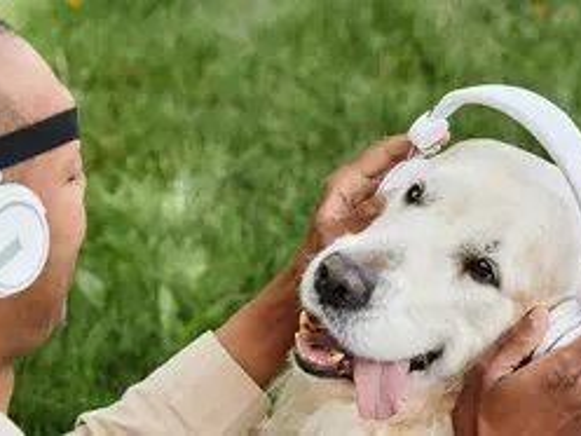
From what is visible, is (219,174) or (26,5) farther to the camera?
(26,5)

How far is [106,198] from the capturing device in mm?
5342

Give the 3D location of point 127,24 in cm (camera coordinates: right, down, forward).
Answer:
(-55, -65, 645)

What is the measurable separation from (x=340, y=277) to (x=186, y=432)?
563 millimetres

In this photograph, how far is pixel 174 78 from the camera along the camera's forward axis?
6050 mm

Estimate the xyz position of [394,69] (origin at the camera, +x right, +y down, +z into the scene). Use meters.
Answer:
(0.33, -0.47, 6.09)

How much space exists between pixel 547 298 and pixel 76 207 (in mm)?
743

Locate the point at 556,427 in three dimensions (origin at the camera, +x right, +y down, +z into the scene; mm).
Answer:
(390, 308, 2815)

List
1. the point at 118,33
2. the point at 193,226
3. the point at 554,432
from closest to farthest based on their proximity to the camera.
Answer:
the point at 554,432, the point at 193,226, the point at 118,33

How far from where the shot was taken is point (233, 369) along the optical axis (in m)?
3.26

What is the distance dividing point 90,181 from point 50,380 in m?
1.09

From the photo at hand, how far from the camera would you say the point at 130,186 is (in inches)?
213

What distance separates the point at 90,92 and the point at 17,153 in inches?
139

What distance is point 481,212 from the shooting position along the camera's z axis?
9.56ft

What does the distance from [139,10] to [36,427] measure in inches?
95.5

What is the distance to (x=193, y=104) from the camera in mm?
5892

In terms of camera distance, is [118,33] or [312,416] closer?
[312,416]

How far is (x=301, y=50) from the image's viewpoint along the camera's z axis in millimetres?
6211

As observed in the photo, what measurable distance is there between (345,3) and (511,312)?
12.1ft

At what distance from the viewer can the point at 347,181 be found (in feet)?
10.3

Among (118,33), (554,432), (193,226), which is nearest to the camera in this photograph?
(554,432)

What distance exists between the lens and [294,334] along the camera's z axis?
10.8 feet
